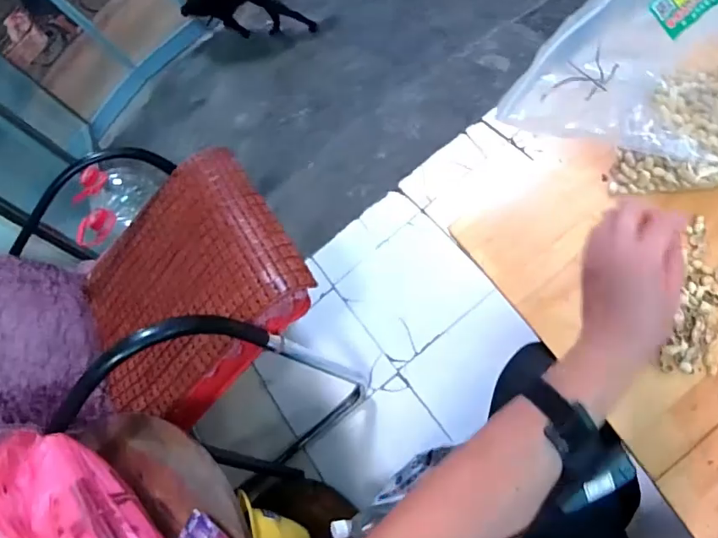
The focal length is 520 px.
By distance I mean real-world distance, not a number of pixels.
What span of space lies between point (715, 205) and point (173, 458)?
788 millimetres

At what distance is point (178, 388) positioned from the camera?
897mm

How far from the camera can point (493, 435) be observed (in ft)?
1.224

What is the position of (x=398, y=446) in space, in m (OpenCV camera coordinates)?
(0.091, 0.418, 1.174)

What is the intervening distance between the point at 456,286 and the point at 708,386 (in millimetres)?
808

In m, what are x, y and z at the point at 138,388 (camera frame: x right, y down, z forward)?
(-0.437, 0.219, 0.936)

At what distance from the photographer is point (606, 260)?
0.379 m

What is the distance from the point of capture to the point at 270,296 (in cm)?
86.8

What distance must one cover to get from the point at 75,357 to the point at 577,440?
3.150ft

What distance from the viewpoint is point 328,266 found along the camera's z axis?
1.443 meters

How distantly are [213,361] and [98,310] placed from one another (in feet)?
1.416

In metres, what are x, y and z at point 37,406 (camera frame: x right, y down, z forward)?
(-0.587, 0.220, 0.784)

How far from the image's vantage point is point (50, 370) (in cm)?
86.7

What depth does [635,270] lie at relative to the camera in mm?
363

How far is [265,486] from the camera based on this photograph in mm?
1224

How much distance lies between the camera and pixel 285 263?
89.6 centimetres
